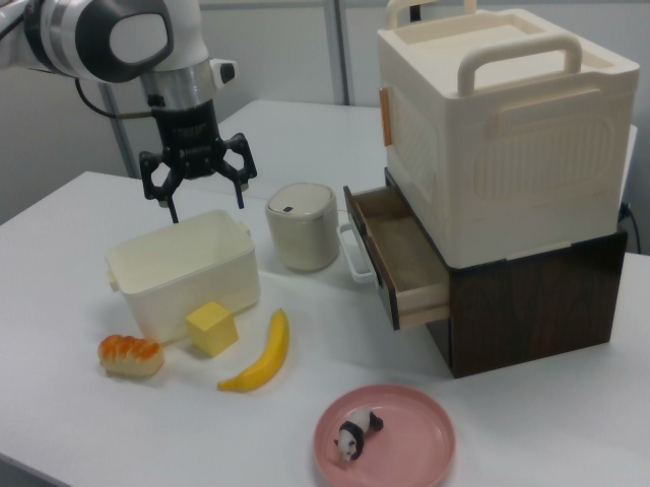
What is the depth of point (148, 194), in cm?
81.6
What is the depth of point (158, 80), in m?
0.720
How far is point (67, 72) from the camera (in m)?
0.669
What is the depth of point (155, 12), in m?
0.650
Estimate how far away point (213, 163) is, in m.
0.813
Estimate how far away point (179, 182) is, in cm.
81.4
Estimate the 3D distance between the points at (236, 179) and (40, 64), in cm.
27.3
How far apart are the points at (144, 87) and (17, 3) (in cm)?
15.5
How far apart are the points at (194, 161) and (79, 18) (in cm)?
24.3
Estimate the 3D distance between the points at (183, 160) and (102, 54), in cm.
20.2
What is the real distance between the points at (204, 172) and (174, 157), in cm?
4.5
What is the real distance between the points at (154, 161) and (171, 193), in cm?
4.7
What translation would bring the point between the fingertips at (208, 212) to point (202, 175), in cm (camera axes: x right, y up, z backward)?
0.0, 4.8, 4.4
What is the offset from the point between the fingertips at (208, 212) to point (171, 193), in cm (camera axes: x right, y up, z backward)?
-4.2, 2.4, 4.5
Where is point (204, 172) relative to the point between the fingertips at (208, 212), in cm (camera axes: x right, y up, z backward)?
0.3, 5.1, 4.4
